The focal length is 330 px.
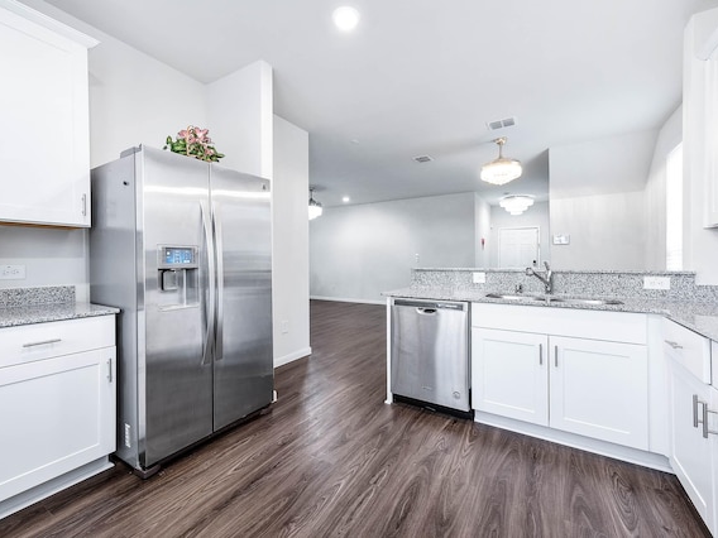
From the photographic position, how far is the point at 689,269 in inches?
86.5

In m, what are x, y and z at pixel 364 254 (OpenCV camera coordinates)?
(0.13, -0.38, 8.82)

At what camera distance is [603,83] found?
3.03 meters

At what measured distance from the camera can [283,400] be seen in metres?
2.78

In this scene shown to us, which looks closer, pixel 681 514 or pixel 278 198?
pixel 681 514

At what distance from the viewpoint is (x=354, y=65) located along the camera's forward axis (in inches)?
105

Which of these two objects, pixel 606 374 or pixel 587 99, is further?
pixel 587 99

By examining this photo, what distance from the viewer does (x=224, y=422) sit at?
2174mm

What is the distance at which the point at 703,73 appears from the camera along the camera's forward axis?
2056mm

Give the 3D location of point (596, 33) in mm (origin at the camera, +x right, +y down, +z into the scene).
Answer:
(1621, -1618, 2350)

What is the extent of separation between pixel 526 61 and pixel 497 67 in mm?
208

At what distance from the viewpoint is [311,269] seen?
973cm

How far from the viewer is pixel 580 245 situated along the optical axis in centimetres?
464

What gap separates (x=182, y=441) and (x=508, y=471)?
1874 mm

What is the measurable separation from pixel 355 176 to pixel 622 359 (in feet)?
16.2

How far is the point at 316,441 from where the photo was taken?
85.8 inches

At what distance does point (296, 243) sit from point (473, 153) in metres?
2.93

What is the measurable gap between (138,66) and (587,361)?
3699 millimetres

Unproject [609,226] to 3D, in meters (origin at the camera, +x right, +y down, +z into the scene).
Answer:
(3.29, -0.56, 4.51)

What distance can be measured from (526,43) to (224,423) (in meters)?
3.37

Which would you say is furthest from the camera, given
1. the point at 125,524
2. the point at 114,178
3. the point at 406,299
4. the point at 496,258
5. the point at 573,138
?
the point at 496,258

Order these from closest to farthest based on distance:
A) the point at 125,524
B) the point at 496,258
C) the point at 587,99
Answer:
the point at 125,524 < the point at 587,99 < the point at 496,258
